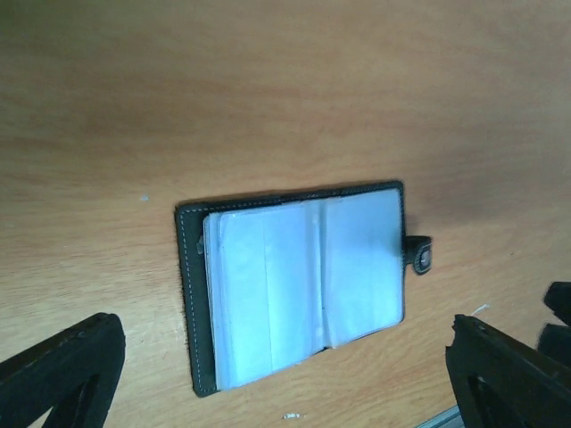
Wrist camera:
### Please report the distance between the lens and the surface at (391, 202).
23.1 centimeters

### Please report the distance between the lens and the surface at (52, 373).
6.7 centimeters

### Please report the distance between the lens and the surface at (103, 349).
8.5 centimeters

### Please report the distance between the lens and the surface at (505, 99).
29.9 centimeters

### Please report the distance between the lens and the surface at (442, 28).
25.1 centimeters

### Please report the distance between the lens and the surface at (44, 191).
14.4 centimeters

